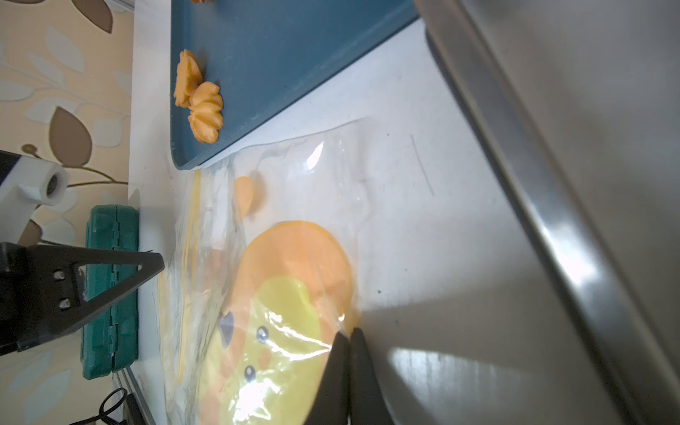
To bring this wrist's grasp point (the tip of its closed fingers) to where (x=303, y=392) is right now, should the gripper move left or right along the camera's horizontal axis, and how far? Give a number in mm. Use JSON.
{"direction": "left", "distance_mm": 20}

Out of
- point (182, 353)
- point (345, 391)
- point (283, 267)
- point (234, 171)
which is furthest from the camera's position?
point (182, 353)

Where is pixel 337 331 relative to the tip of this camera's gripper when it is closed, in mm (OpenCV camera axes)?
(-3, -7, -4)

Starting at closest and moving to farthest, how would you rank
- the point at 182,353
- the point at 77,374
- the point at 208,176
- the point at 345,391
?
the point at 345,391 < the point at 208,176 < the point at 182,353 < the point at 77,374

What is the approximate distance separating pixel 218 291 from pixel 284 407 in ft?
0.293

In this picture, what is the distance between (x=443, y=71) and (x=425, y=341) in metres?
0.084

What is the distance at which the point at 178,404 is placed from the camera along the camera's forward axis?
230 mm

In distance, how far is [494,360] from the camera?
67 millimetres

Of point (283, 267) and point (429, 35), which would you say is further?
point (283, 267)

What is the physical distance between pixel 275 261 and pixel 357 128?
0.074m

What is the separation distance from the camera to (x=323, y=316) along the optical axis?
10.2 centimetres

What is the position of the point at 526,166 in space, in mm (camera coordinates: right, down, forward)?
(48, -10, 63)

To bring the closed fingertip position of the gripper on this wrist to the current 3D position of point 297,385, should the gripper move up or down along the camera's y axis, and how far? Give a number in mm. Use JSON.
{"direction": "down", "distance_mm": 27}

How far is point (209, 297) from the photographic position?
182mm

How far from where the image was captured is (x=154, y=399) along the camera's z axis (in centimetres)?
31.1

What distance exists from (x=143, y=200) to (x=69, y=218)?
0.244 meters

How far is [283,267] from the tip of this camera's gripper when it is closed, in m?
0.046

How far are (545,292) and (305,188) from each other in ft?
0.308

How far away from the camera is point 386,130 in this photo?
0.296ft

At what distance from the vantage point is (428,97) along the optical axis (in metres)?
0.080

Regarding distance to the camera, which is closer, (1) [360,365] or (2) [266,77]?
(1) [360,365]

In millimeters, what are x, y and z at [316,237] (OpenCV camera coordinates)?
(-13, 12, 108)

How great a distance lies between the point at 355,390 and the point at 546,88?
0.090 m

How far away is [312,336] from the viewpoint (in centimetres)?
10.5

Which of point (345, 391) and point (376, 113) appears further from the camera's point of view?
point (376, 113)

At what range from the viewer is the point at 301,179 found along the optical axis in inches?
4.65

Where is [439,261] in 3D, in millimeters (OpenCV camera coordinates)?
(31, 16, 77)
